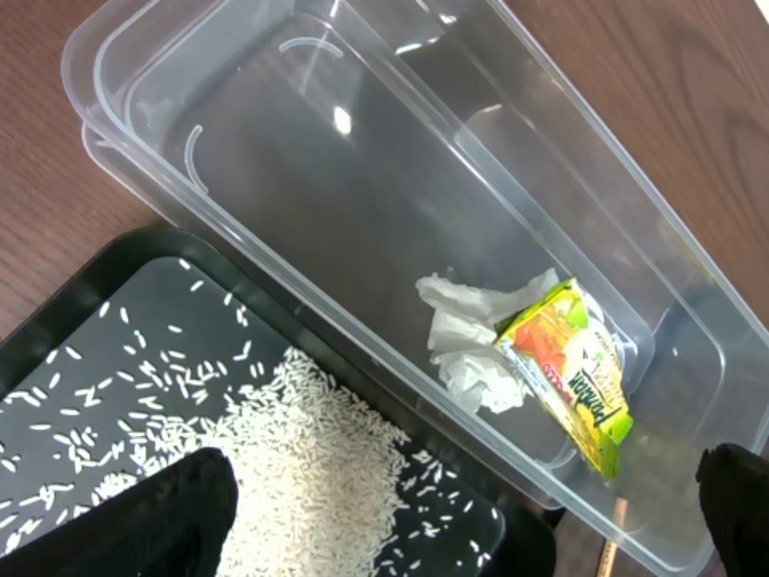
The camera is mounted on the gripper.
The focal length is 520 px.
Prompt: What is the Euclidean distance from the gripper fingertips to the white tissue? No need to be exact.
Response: Approx. 17 cm

